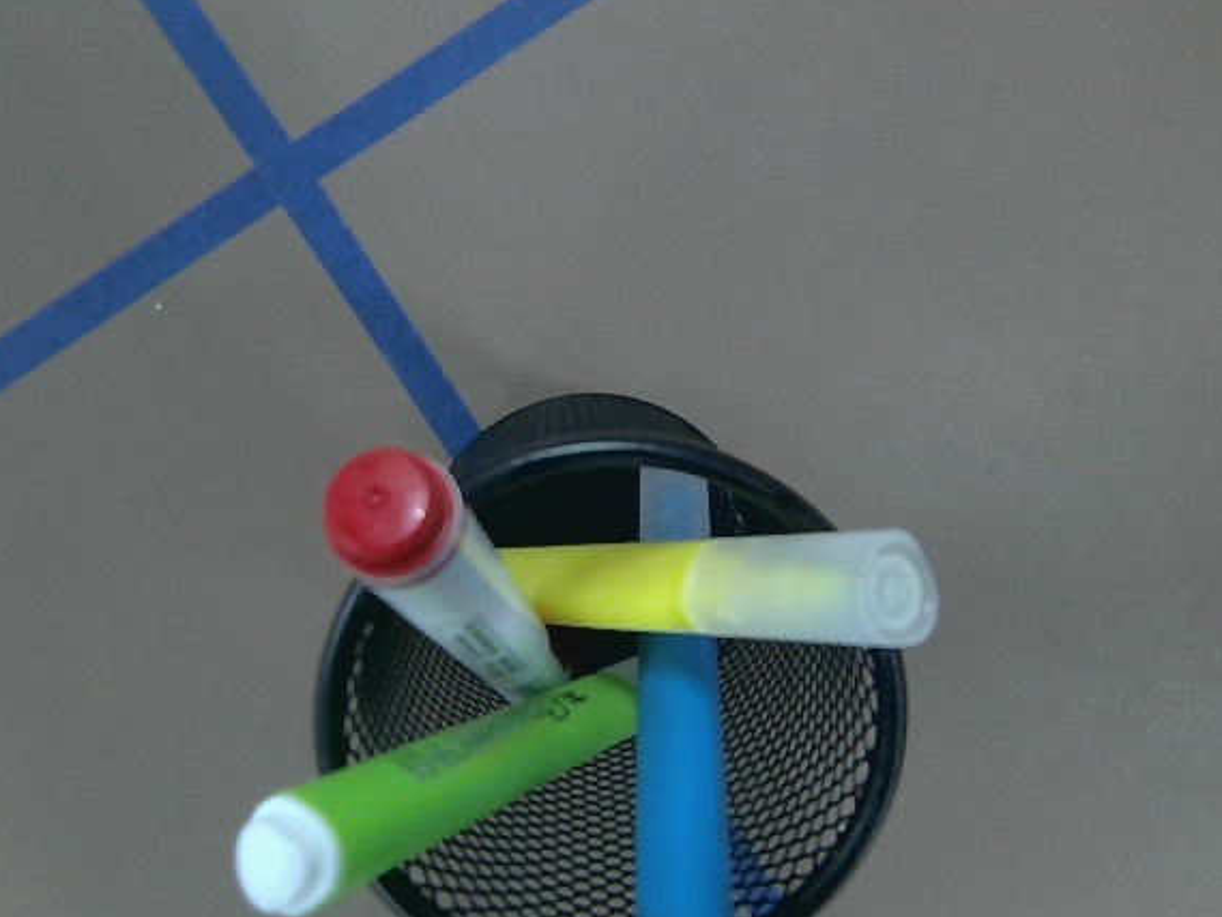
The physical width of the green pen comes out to 1.2 centimeters.
